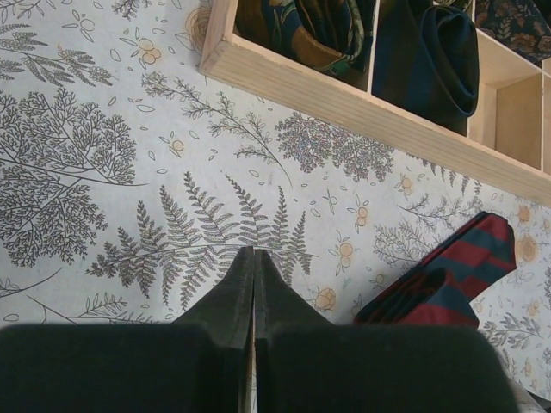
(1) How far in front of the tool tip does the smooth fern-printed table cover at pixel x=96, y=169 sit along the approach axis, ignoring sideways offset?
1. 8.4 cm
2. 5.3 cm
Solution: 1.
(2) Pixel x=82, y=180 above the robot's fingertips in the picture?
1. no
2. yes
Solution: 2.
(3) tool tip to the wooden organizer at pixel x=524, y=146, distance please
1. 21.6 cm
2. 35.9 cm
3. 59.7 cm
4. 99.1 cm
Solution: 2.
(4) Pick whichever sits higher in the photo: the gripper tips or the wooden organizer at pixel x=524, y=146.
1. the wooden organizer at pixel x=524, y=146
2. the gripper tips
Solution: 1.
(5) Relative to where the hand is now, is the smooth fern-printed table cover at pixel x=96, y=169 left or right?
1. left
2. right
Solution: 1.
